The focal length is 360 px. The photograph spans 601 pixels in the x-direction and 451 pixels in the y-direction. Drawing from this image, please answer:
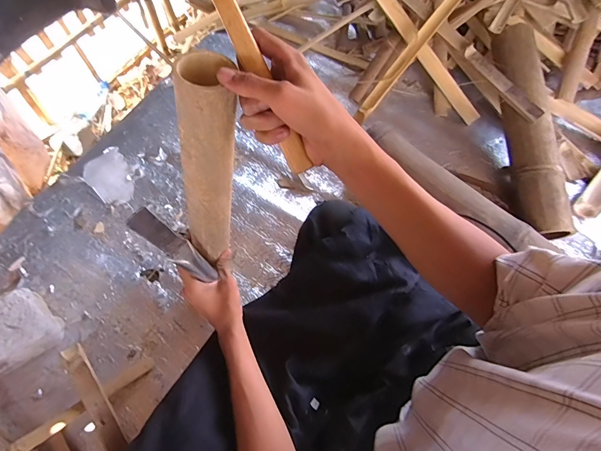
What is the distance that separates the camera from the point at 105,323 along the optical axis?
2.289 ft

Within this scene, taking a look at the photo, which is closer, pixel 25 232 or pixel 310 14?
pixel 25 232

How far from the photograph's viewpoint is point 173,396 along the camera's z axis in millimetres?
525

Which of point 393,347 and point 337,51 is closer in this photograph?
point 393,347

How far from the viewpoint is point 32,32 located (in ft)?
3.28

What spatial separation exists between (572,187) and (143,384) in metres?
1.04

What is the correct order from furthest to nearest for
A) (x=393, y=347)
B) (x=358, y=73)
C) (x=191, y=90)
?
(x=358, y=73) → (x=393, y=347) → (x=191, y=90)

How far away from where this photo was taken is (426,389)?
446 mm

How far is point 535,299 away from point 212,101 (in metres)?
0.34

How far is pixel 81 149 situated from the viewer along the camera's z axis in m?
1.34

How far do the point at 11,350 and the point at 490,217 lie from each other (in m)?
0.93

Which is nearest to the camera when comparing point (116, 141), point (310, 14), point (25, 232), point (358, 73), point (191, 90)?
point (191, 90)

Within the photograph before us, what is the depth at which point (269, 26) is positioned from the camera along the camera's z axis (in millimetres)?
1070

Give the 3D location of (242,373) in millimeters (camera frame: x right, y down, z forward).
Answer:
(-89, 215, 541)

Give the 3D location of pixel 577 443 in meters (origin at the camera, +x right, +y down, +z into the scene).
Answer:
(0.148, 0.116, 0.222)

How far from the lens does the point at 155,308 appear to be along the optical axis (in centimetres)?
71.9

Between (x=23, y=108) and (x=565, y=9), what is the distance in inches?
70.58

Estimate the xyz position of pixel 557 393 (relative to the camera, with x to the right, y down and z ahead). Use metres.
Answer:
(0.159, 0.103, 0.251)

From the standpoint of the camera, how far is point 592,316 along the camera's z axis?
29.1cm

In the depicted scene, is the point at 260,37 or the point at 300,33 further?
the point at 300,33

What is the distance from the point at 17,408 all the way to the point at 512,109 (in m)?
1.18

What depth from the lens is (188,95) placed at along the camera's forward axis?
32.2 cm

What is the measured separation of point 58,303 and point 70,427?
0.23 meters
